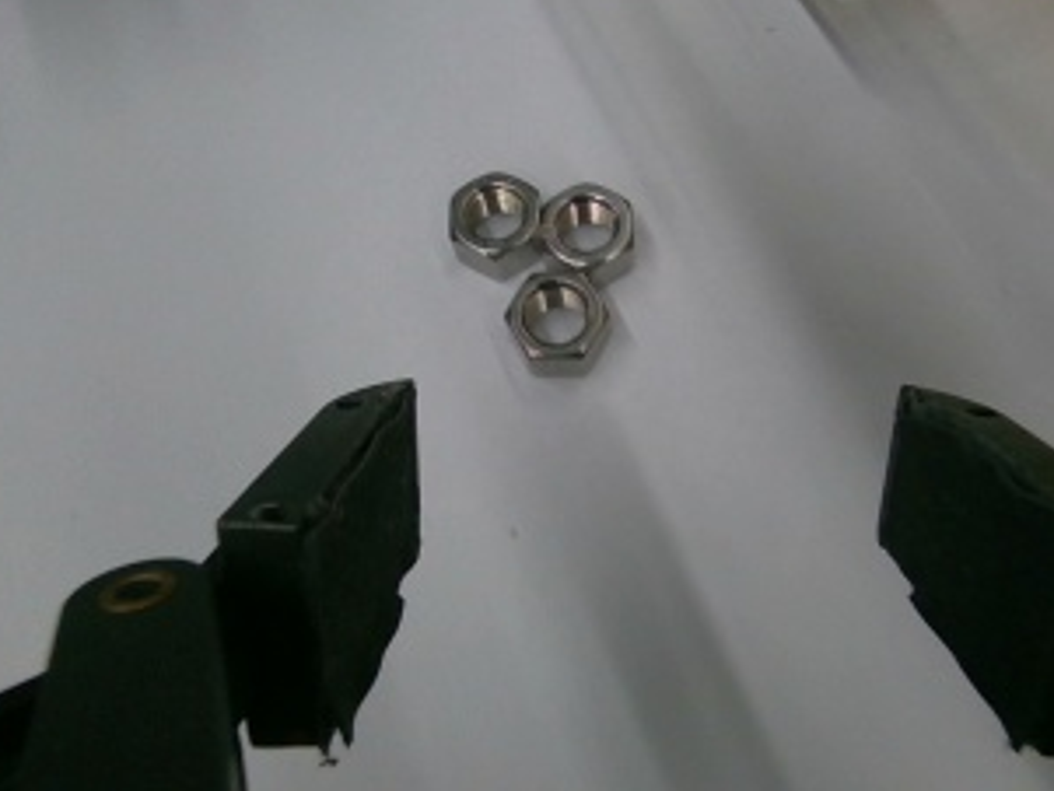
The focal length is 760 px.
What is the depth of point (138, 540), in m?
0.168
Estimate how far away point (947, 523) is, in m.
0.087
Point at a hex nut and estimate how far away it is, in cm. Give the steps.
Pixel: (586, 208)
Edges: (540, 227), (630, 236)
Apparent size = sqrt((630 - 540)**2 + (236 - 227)**2) = 90 px
True size ~ 2.1 cm
Distance from the camera = focal length * true size / apparent size = 760 * 2.1 / 90 = 17.7 cm
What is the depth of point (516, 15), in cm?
20.9
